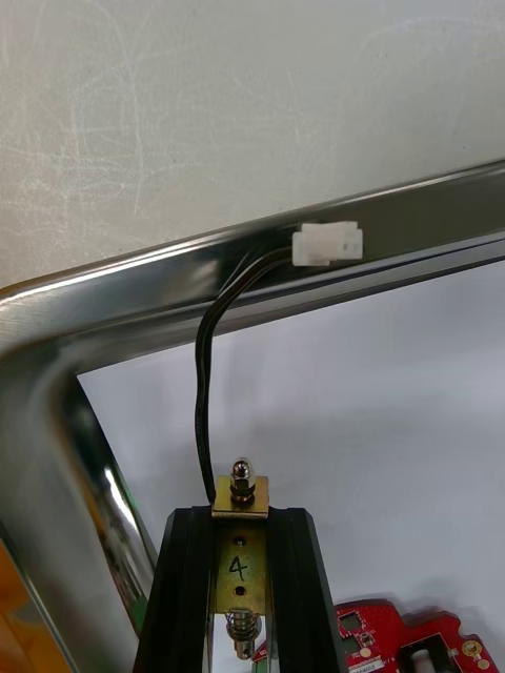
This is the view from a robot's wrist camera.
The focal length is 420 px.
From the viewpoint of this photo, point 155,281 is 75 mm away.
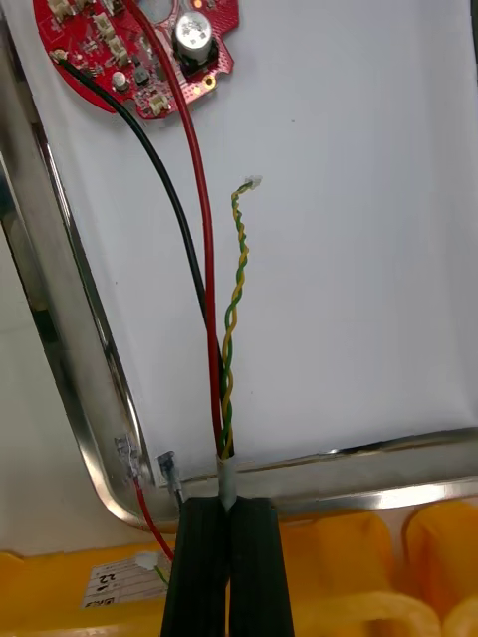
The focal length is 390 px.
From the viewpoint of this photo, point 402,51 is 180 mm away.
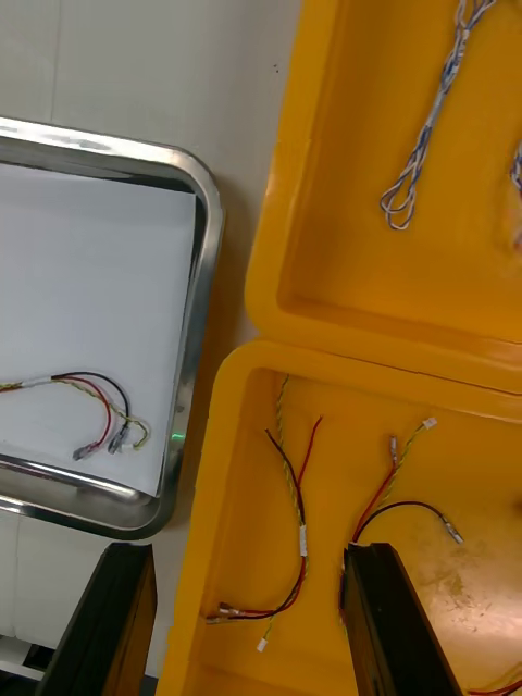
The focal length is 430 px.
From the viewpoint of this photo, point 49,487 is 312 mm away.
